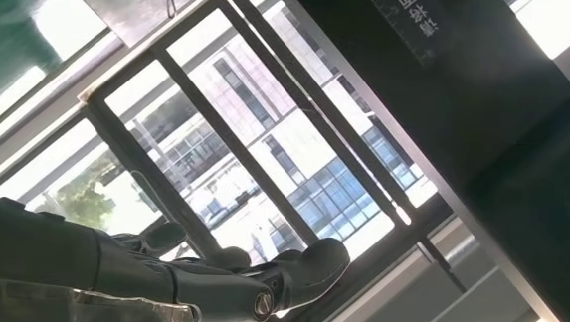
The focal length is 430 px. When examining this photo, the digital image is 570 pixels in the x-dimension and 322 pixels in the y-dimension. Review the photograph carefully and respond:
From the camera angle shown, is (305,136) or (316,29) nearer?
(316,29)

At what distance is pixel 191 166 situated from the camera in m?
3.128

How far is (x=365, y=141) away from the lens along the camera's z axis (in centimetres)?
316.0

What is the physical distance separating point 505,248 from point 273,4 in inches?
117.15

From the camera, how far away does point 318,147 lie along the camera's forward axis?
10.394 ft

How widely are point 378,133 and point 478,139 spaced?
2797mm

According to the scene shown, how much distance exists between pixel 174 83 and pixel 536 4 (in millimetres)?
2597

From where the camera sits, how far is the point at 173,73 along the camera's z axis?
308.7 cm

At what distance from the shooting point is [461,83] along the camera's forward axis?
0.409 m

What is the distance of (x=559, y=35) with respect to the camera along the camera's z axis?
309.7 centimetres

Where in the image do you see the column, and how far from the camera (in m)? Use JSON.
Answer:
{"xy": [512, 125], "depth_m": 0.416}

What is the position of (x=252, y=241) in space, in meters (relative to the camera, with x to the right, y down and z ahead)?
(-0.249, 0.585, 3.147)

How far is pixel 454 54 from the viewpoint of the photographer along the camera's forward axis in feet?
1.338

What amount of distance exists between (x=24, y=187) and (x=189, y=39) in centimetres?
164.9

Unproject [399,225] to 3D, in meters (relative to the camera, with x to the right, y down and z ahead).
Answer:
(0.792, 0.449, 3.132)

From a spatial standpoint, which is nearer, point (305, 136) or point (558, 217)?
point (558, 217)

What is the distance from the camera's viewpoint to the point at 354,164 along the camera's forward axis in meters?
3.175
